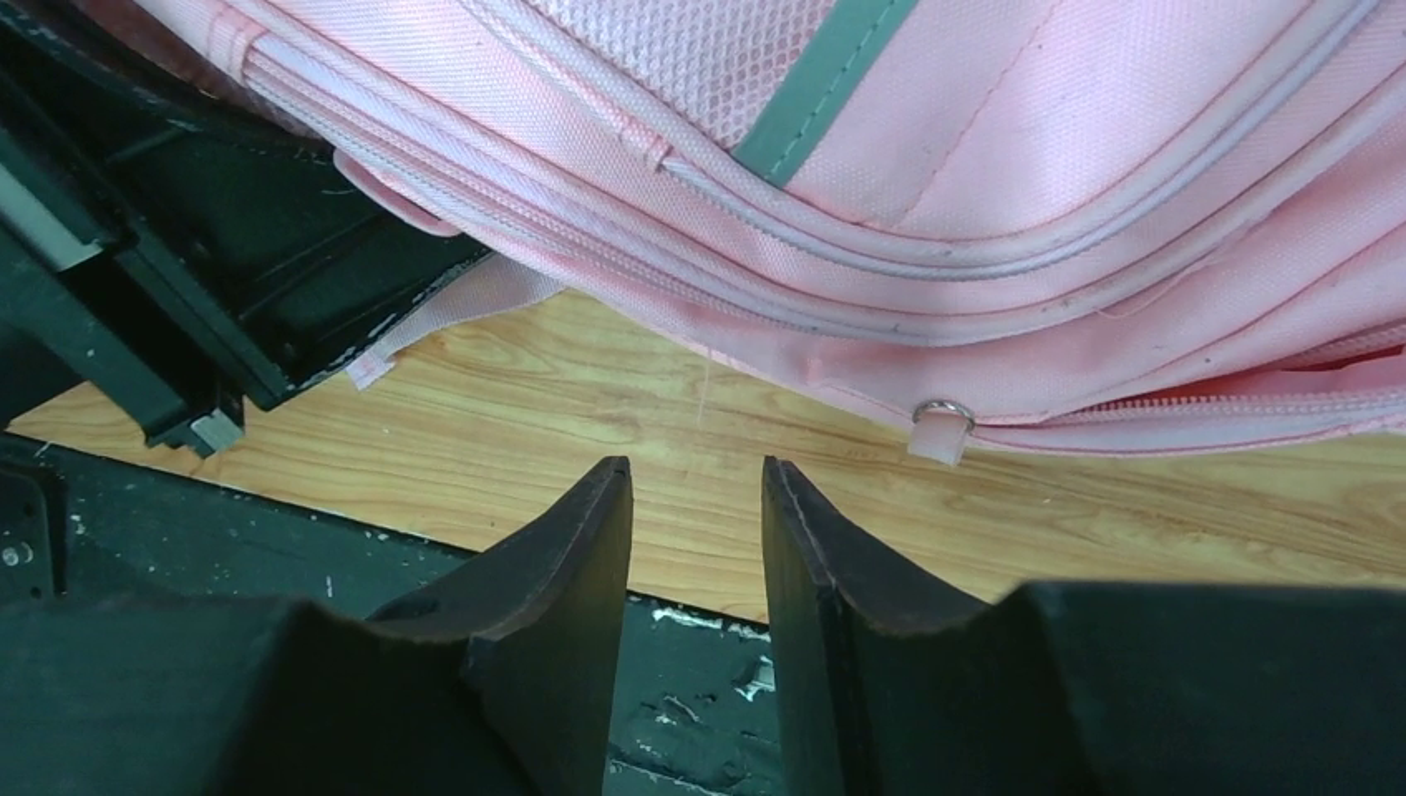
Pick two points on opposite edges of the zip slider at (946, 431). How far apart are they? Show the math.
Real size ≈ 1.2 cm
Edges: (914, 422), (968, 438)
Apparent size = sqrt((968 - 914)^2 + (438 - 422)^2) = 56 px
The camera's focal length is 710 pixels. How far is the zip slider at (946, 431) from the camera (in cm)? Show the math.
Depth = focal length * real size / apparent size = 710 * 1.2 / 56 = 15.2 cm
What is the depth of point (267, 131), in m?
0.15
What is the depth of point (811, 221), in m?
0.12
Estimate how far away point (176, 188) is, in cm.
15.2
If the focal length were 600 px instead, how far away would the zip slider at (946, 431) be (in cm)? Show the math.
Depth = focal length * real size / apparent size = 600 * 1.2 / 56 = 12.9 cm
